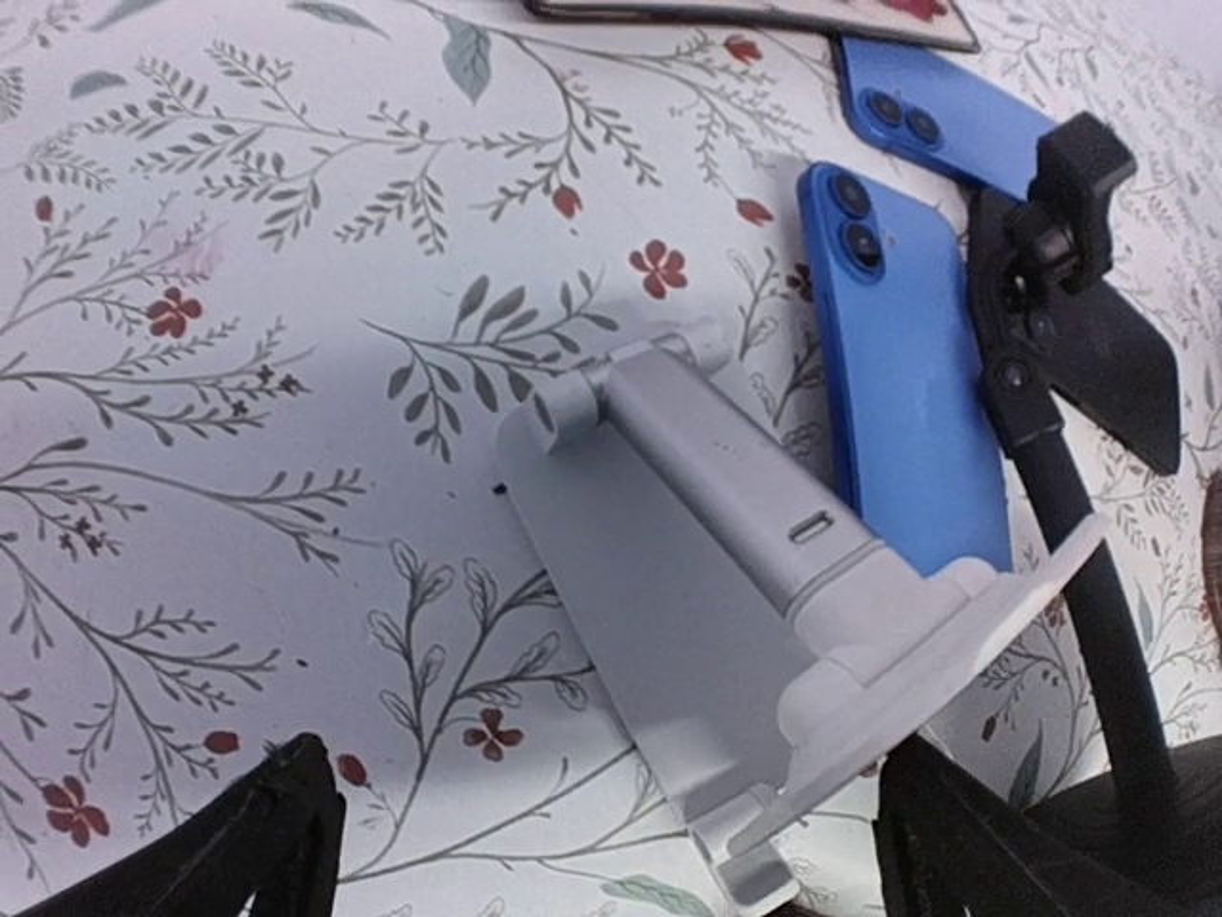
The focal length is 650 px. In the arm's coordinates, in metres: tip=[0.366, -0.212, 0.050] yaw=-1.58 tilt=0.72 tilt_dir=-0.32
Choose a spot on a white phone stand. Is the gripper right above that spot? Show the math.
White phone stand: pixel (770, 648)
Where the gripper would land: (553, 725)
Gap right in the picture ≈ 0.050 m
Gap up in the picture ≈ 0.016 m
Picture right, in the arm's axes = (cos(yaw), sin(yaw)) = (cos(-1.58), sin(-1.58)) = (-0.009, -1.000)
Picture up, in the arm's axes = (-sin(yaw), cos(yaw)) = (1.000, -0.009)
Move = gap right × picture right + gap up × picture up = 0.050 × (-0.009, -1.000) + 0.016 × (1.000, -0.009) = (0.016, -0.050) m
Goal = tip + move = (0.366, -0.212) + (0.016, -0.050) = (0.382, -0.262) m
Length of the move = √(0.016² + (-0.050)²) = 0.052 m
Lined up (within 0.02 m)? 0.052 ≥ 0.02, so no
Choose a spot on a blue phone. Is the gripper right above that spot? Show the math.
Blue phone: pixel (919, 457)
Where the gripper would land: (553, 725)
Gap right in the picture ≈ 0.096 m
Gap up in the picture ≈ 0.064 m
Picture right, in the arm's axes = (cos(yaw), sin(yaw)) = (cos(-1.58), sin(-1.58)) = (-0.009, -1.000)
Picture up, in the arm's axes = (-sin(yaw), cos(yaw)) = (1.000, -0.009)
Move = gap right × picture right + gap up × picture up = 0.096 × (-0.009, -1.000) + 0.064 × (1.000, -0.009) = (0.063, -0.097) m
Goal = tip + move = (0.366, -0.212) + (0.063, -0.097) = (0.429, -0.309) m
Length of the move = √(0.063² + (-0.097)²) = 0.116 m
Lined up (within 0.02 m)? 0.116 ≥ 0.02, so no
